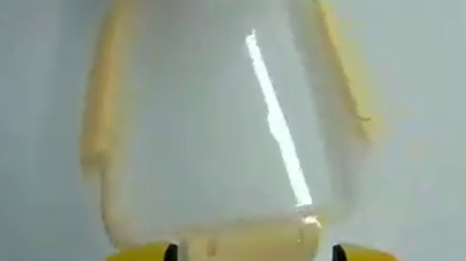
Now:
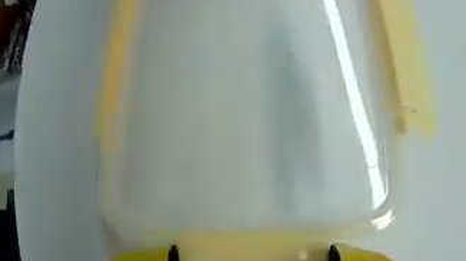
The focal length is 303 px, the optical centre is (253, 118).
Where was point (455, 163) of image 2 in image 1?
[455, 94]
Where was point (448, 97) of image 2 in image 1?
[429, 37]
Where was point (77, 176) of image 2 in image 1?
[25, 116]
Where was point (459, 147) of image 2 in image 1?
[454, 80]
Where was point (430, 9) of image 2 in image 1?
out of view
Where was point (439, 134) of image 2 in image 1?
[431, 67]
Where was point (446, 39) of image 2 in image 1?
out of view
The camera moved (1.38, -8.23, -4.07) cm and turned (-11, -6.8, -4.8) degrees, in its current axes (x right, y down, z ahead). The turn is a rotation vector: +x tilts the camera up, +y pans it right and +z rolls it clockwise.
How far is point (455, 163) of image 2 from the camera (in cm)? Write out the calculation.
In image 1: (455, 94)
Lens distortion: too large to triangulate
Estimated depth: about 22.3 cm
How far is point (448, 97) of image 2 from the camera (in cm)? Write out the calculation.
In image 1: (429, 37)
Lens distortion: too large to triangulate
Estimated depth: about 24.0 cm
